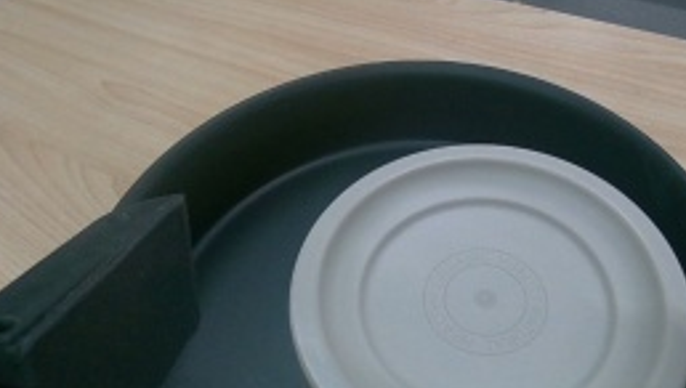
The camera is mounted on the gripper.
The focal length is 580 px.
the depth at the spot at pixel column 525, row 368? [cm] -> approx. 10.5 centimeters
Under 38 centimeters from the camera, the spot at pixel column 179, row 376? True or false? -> true
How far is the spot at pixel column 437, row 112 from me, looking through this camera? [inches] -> approx. 9.8 inches
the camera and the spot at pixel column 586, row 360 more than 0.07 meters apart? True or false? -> true
